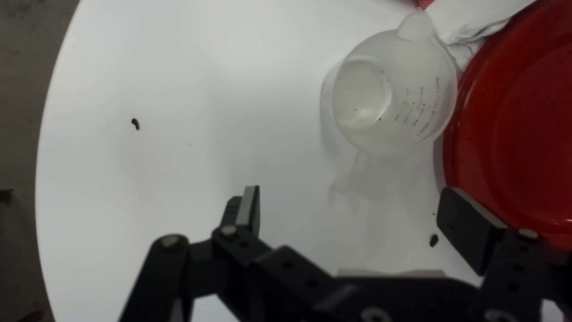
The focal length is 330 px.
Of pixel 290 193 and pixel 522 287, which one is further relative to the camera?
pixel 290 193

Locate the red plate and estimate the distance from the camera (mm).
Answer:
(523, 120), 287 mm

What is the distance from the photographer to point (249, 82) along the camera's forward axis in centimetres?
28.6

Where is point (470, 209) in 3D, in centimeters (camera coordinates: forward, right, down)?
(13.6, 7.6, 2.0)

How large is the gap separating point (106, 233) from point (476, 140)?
34.6 cm

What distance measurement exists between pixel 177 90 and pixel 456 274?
12.66 inches

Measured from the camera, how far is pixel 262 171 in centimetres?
30.3

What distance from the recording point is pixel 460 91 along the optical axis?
279 millimetres

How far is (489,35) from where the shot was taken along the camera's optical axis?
0.901ft

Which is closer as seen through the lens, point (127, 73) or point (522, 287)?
point (522, 287)

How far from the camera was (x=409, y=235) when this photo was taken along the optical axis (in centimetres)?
32.0

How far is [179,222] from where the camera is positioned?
12.23 inches

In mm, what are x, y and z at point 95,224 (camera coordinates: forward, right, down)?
(309, -179, 59)

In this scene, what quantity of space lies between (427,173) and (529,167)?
0.088 m

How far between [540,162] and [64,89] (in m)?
0.425

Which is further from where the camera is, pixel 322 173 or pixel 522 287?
pixel 322 173

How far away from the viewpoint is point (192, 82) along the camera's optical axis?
28.4 centimetres

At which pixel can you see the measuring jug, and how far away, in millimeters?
(396, 103), 293 millimeters

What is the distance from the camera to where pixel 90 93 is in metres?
0.284
